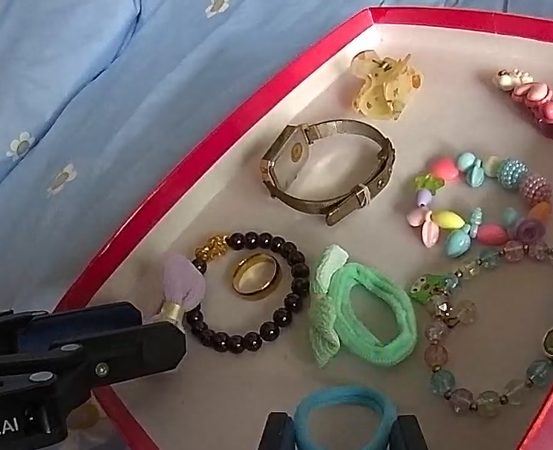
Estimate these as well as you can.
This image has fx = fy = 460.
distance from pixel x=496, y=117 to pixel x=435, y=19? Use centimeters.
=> about 10.3cm
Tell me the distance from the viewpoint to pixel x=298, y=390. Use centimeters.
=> about 15.6cm
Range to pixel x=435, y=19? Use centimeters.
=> about 27.0cm
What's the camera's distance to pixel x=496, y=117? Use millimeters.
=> about 210mm
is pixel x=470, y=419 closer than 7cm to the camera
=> no
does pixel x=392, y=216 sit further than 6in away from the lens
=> yes
